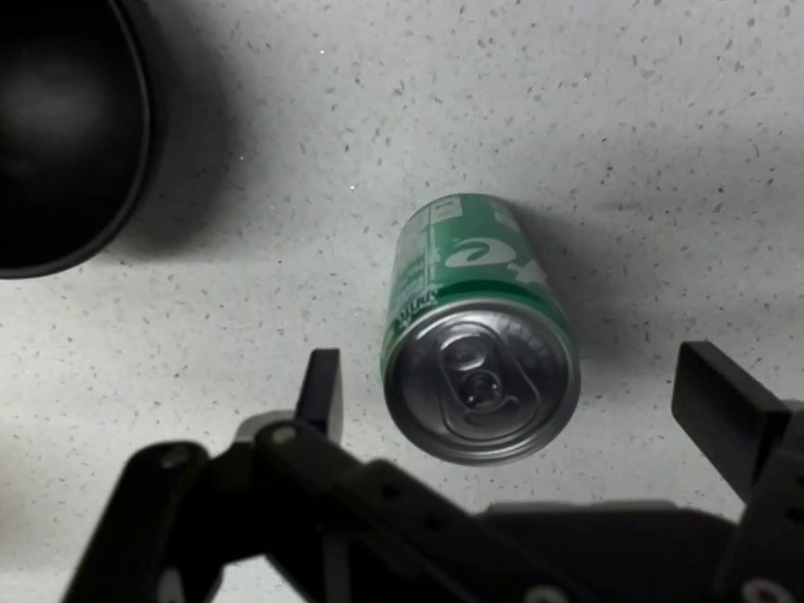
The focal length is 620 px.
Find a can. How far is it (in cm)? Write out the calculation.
Pixel: (478, 347)
Endpoints: (383, 342), (564, 316)
Apparent size = sqrt((564 - 383)^2 + (342 - 316)^2) = 183 px
Physical size: about 5.0 cm
Distance from the camera = focal length * physical size / apparent size = 620 * 5.0 / 183 = 16.9 cm
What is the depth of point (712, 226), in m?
0.254
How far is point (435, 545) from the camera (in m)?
0.079
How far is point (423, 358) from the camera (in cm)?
16.8
